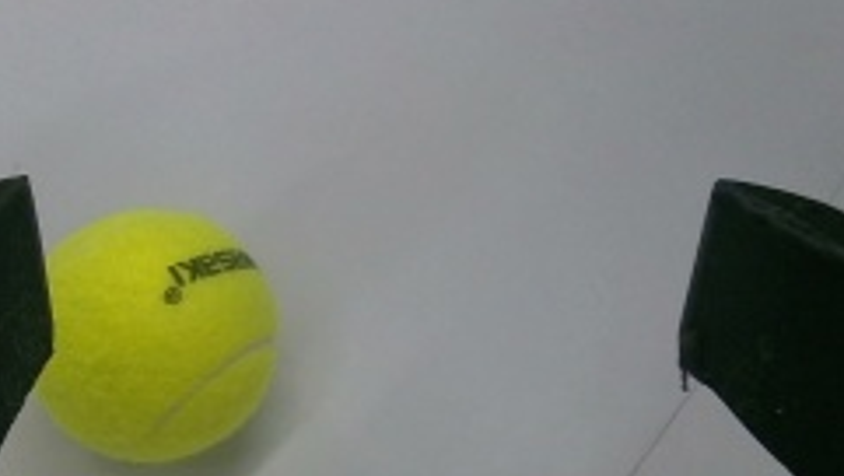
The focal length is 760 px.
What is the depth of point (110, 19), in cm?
29.6
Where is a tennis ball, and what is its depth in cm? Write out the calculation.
Position in the image: (162, 334)
Opposite edges: (150, 464), (171, 210)
Span in the image = √((171 − 150)² + (464 − 210)²) = 255 px
Physical span ≈ 6.3 cm
Depth = focal length × physical span / span in the image = 760 × 6.3 / 255 = 18.8 cm
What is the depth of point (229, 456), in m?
0.22
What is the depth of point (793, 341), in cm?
8.0
